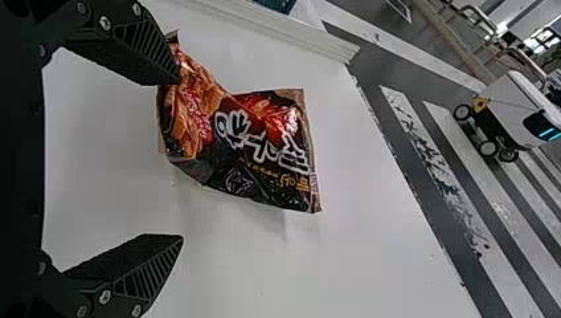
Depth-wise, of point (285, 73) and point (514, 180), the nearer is point (285, 73).
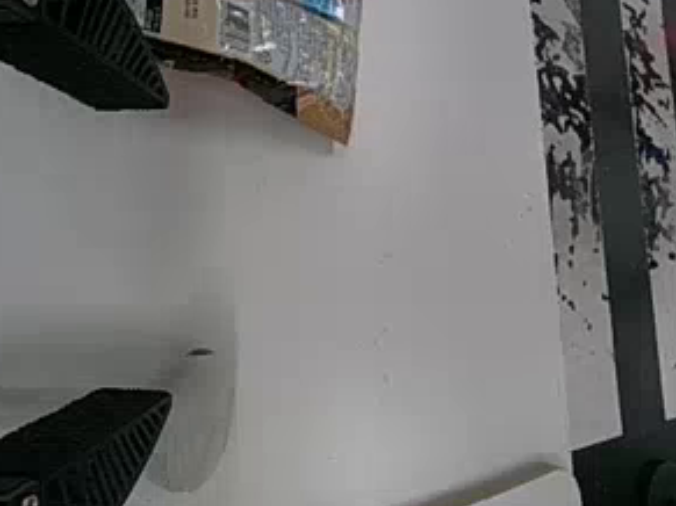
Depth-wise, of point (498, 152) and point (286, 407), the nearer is point (286, 407).
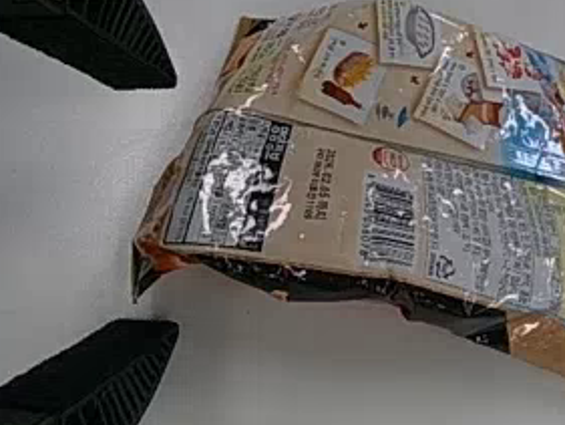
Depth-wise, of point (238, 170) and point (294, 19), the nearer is point (238, 170).
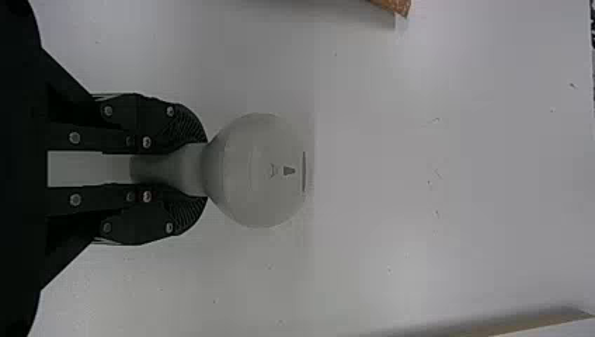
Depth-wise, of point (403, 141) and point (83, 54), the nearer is point (83, 54).
